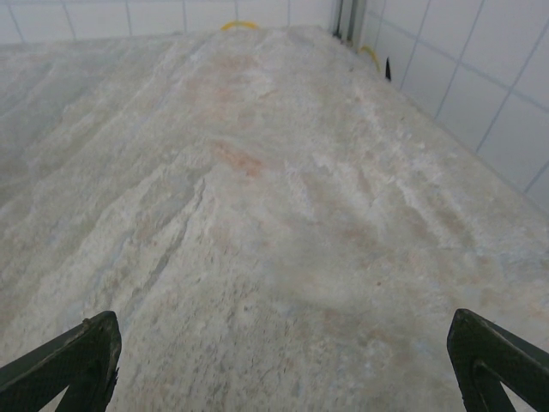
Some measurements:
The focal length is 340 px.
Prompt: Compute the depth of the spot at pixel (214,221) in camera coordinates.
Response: Roughly 8.1in.

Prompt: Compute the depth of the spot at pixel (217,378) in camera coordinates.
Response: Roughly 5.6in.

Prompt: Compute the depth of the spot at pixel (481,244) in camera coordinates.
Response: Roughly 7.9in.

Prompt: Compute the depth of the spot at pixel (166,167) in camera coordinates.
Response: Roughly 9.5in.

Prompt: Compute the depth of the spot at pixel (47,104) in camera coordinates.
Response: Roughly 11.9in.

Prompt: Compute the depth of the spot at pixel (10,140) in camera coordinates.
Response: Roughly 10.2in.

